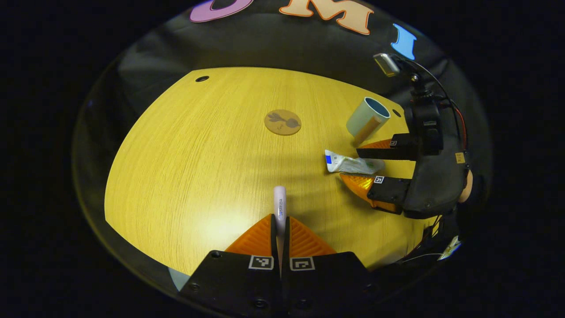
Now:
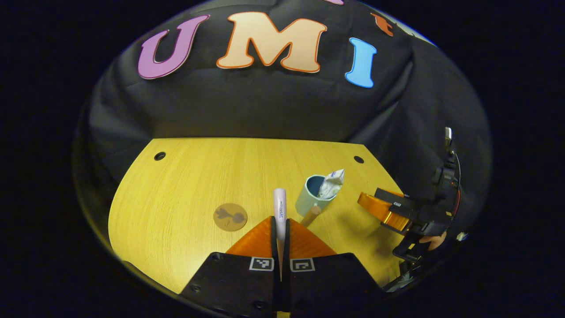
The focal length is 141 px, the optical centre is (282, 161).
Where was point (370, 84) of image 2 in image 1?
[412, 57]
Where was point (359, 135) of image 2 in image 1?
[397, 95]
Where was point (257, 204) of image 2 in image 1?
[311, 118]
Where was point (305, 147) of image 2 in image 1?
[350, 91]
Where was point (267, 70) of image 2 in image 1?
[324, 23]
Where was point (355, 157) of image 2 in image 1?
[393, 110]
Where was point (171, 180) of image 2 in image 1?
[218, 94]
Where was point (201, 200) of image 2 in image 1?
[252, 108]
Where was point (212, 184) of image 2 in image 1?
[264, 98]
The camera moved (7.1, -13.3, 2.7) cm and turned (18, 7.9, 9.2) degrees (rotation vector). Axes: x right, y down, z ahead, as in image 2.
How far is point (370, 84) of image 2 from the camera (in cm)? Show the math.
Match in image 1: (412, 57)
Lens distortion: too large to triangulate
Depth: about 44.9 cm
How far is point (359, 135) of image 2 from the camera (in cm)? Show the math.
Match in image 1: (397, 95)
Lens distortion: too large to triangulate
Depth: about 65.5 cm
